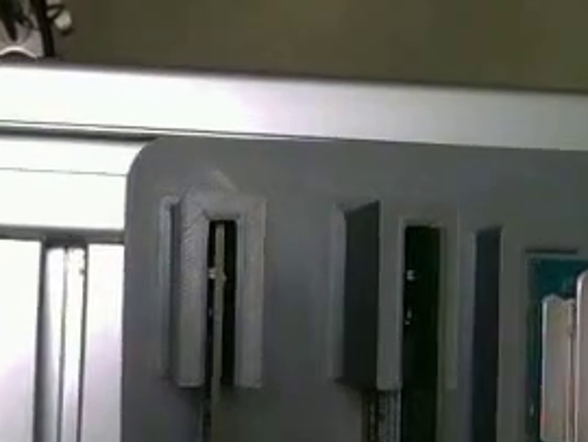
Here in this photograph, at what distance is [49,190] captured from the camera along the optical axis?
179mm

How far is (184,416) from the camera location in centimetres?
16.9

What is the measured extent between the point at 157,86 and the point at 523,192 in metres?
0.08

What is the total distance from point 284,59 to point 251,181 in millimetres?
941

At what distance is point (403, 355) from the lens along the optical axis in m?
0.17

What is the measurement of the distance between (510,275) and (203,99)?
0.237ft

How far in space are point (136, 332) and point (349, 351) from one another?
4.3 cm

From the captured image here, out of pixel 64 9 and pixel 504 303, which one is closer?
pixel 504 303

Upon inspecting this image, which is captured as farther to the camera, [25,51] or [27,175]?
[25,51]

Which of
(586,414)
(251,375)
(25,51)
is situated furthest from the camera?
(25,51)

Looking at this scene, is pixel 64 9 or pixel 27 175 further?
pixel 64 9

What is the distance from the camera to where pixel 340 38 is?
112.2 centimetres

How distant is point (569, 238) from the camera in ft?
0.61

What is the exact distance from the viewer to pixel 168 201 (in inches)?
6.67

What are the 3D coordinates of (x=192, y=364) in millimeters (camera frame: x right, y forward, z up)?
(-18, 152, -26)

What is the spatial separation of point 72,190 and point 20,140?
16 mm

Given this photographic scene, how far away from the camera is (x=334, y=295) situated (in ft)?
0.58

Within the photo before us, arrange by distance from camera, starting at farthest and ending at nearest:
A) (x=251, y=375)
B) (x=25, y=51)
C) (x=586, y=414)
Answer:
(x=25, y=51) → (x=586, y=414) → (x=251, y=375)

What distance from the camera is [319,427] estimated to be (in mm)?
176

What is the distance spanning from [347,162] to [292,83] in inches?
0.84

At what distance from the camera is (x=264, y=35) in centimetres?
109.8

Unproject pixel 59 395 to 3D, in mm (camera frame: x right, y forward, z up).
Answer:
(-50, 178, -37)

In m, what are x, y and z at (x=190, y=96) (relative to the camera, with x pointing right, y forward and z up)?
(-0.022, 0.186, 0.026)
